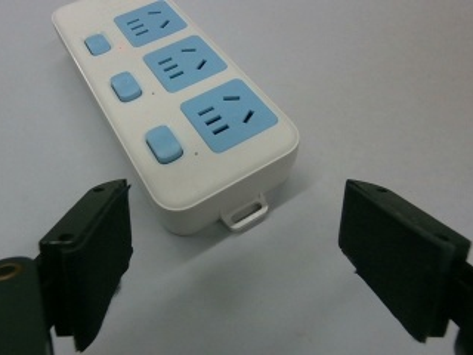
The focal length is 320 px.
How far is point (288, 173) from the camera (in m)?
0.17
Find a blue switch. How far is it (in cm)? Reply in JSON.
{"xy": [98, 45], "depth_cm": 17.9}
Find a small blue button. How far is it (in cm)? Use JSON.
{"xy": [163, 142], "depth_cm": 14.1}
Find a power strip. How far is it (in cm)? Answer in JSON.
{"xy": [209, 138], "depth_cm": 14.3}
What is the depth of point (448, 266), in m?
0.07
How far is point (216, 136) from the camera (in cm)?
14.3
